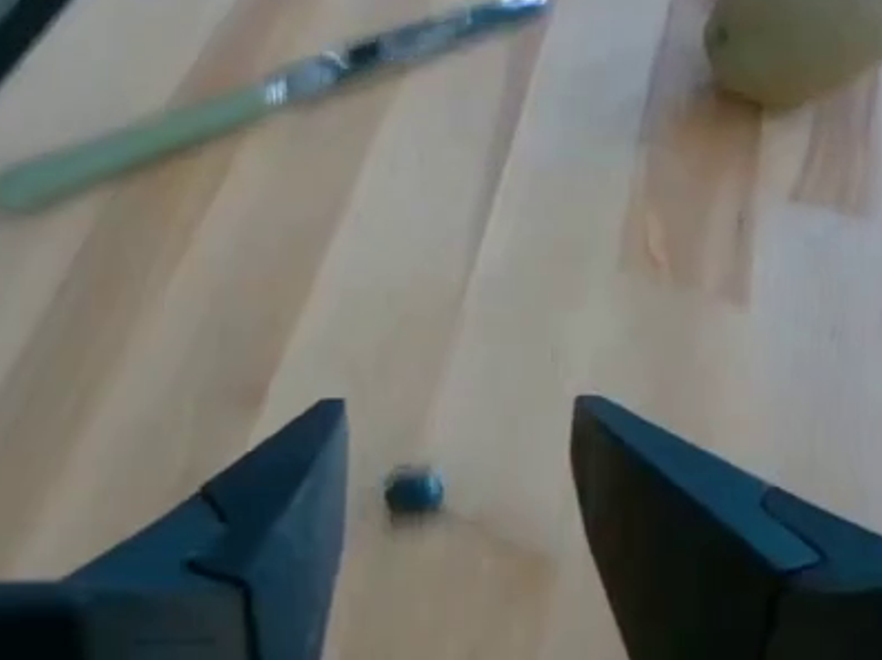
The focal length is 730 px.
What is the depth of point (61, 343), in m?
0.214
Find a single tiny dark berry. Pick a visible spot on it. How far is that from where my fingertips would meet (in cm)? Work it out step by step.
Where the fingertips would meet: at (477, 436), depth: about 10.9 cm
Single tiny dark berry: at (412, 490), depth: about 19.3 cm
Forward = object depth - fingertip depth = 19.3 - 10.9 = 8.4 cm
Right of the fingertips: about -0.9 cm
Down from the fingertips: about 2.9 cm
Distance = sqrt(forward^2 + right^2 + down^2) = sqrt(8.4^2 + (-0.9)^2 + 2.9^2) = 8.9 cm
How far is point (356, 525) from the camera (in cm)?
19.1
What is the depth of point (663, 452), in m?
0.084
